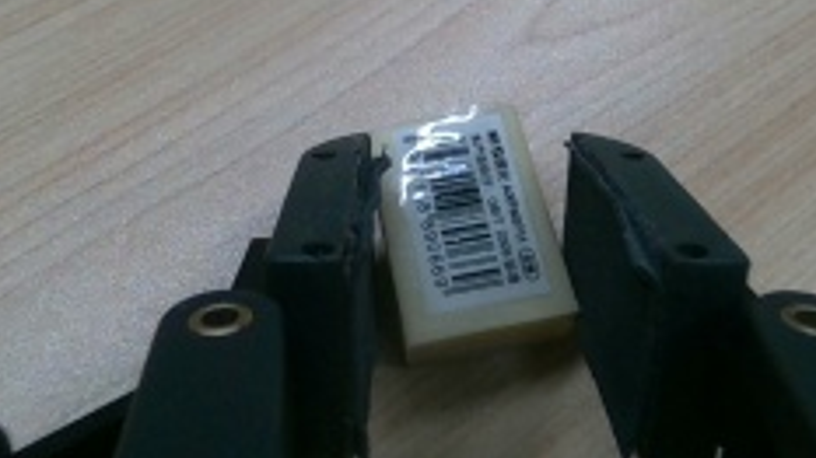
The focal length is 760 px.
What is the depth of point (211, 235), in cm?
11.5
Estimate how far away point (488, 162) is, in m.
0.096
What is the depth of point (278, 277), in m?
0.071
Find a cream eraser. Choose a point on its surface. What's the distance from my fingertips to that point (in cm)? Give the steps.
Where the fingertips would meet: pixel (460, 204), depth ~ 11.4 cm
Cream eraser: pixel (481, 281), depth ~ 8.8 cm
Ahead = object depth - fingertip depth = 8.8 - 11.4 = -2.6 cm
Right of the fingertips ~ 0.0 cm
Down from the fingertips ~ 0.7 cm
Straight-line distance = sqrt(ahead**2 + right**2 + down**2) = sqrt((-2.6)**2 + 0.0**2 + 0.7**2) = 2.7 cm
